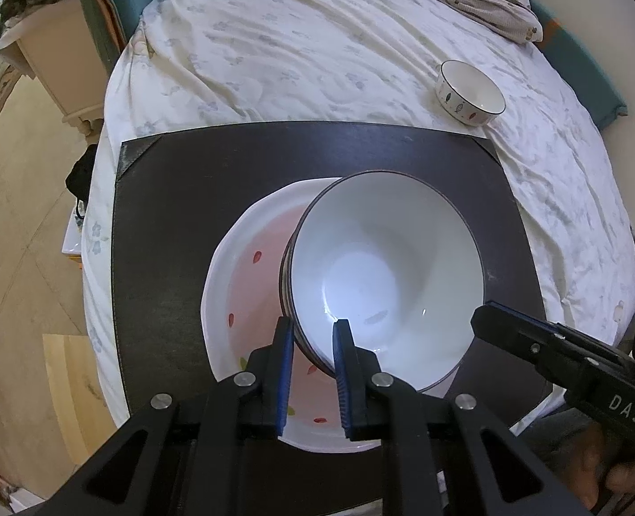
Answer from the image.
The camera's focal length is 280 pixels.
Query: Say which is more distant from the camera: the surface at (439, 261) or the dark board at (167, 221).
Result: dark board at (167, 221)
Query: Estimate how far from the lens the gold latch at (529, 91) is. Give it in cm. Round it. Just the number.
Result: Not found
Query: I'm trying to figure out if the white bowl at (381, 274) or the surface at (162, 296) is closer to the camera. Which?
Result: white bowl at (381, 274)
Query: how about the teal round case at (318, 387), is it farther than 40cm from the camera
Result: Teal round case not found
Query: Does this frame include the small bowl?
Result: Yes
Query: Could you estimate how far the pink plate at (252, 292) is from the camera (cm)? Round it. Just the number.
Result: 18
